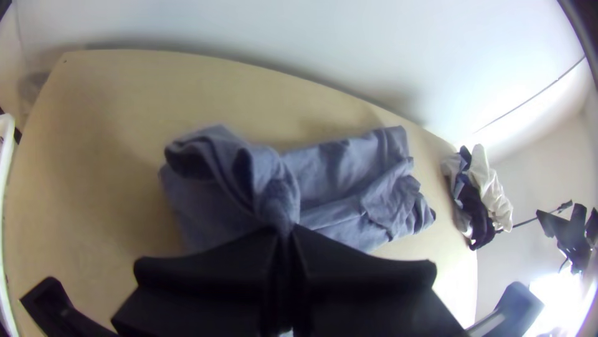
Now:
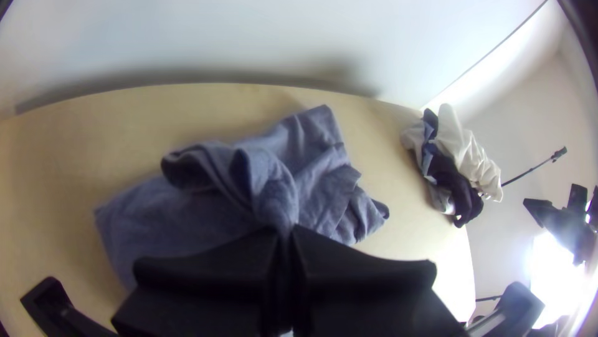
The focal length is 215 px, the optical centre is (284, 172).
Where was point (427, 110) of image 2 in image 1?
[463, 147]
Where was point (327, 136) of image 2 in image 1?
[401, 151]
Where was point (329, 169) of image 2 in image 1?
[402, 175]
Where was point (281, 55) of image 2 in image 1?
[363, 75]
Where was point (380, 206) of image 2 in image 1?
[431, 210]
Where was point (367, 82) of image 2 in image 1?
[419, 112]
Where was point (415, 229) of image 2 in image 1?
[443, 239]
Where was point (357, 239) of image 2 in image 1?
[414, 231]
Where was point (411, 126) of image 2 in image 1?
[450, 158]
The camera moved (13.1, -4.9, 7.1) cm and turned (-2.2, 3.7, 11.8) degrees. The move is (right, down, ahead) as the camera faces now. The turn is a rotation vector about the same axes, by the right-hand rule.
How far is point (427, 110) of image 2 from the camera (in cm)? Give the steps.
In image 1: (463, 147)
Lens distortion: too large to triangulate
Estimated depth ≈ 49.5 cm
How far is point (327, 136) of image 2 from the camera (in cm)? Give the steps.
In image 1: (401, 151)
Lens distortion: too large to triangulate
Estimated depth ≈ 33.3 cm
